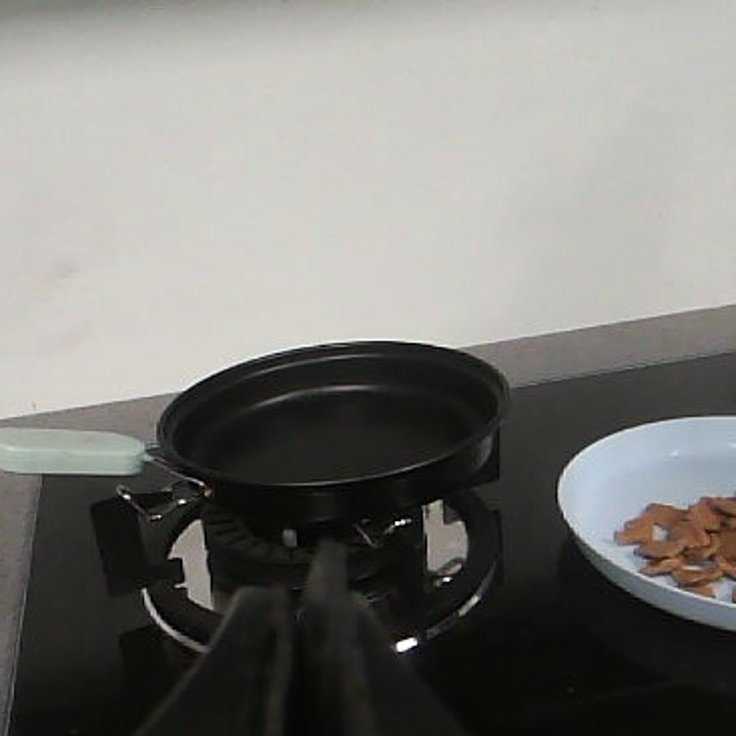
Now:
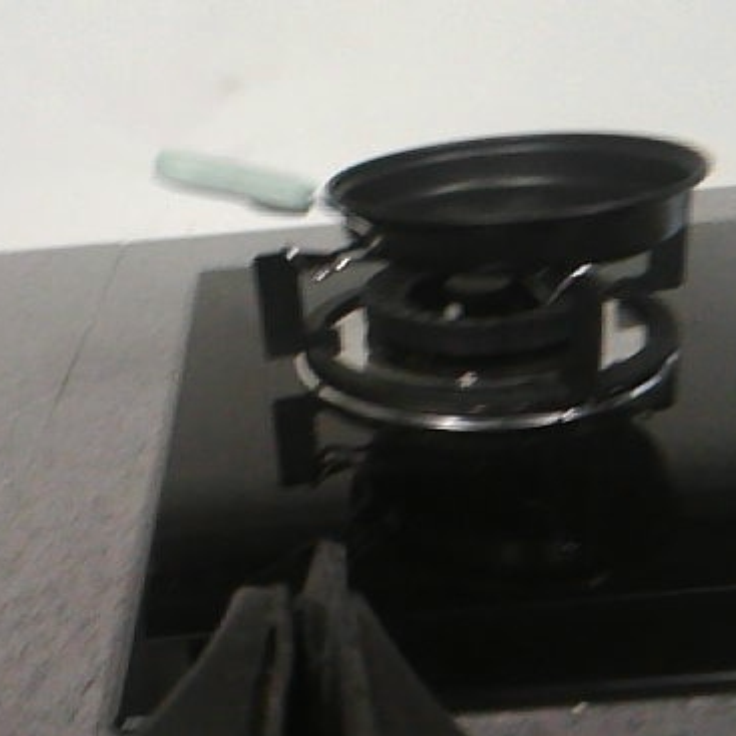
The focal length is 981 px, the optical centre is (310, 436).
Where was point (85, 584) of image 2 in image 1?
out of view
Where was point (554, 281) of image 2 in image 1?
[379, 528]
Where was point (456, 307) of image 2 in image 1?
[291, 532]
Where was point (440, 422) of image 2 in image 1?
hidden
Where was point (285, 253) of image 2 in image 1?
[122, 495]
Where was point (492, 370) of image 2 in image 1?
hidden
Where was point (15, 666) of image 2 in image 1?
out of view
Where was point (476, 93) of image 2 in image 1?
[304, 266]
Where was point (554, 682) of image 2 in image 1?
out of view
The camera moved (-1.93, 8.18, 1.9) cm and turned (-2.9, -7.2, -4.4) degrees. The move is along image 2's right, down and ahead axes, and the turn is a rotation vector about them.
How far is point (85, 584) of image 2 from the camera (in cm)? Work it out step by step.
In image 1: out of view, so can't triangulate
Estimated depth ≈ 33.9 cm
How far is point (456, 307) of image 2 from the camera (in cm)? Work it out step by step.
In image 1: (291, 532)
Lens distortion: small
With the camera's turn undone = (291, 532) rotated by (2.9, 7.2, 4.4) degrees = (409, 485)
Shift in y = 485 - 307 = 178 px
Pixels from centre = 485 - 436 = 49 px
Depth = (focal length × move down - pixels from centre × move ahead) / shift = (981 × 8.18 - 49 × 1.9) / 178 = (8024.58 - 93.1) / 178 = 7931.48 / 178 = 44.6 cm
